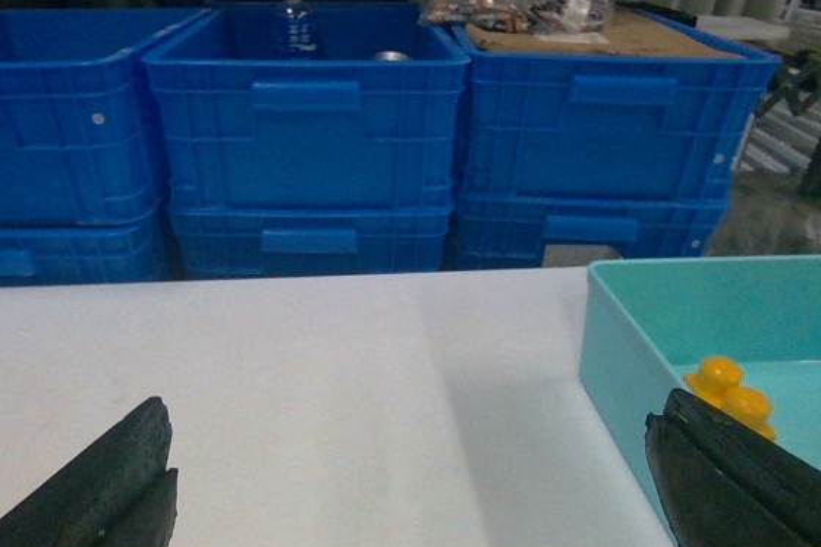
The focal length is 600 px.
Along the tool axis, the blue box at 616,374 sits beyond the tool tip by 23.7 cm.
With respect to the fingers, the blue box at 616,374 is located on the right.
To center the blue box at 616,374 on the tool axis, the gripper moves 16.4 cm to the right and 19.7 cm down.
